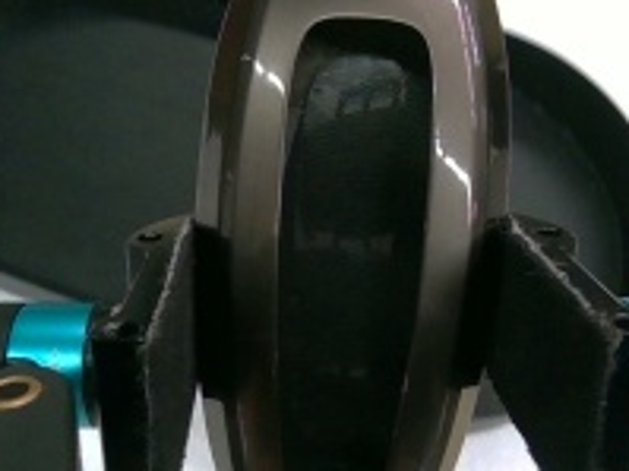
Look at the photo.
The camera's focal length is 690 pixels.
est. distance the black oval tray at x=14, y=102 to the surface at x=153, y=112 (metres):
0.058
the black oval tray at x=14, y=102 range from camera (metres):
0.275
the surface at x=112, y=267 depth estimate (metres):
0.245
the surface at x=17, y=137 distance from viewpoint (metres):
0.268
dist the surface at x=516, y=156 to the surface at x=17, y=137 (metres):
0.198
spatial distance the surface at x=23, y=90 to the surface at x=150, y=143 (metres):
0.060
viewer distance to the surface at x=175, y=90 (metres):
0.282
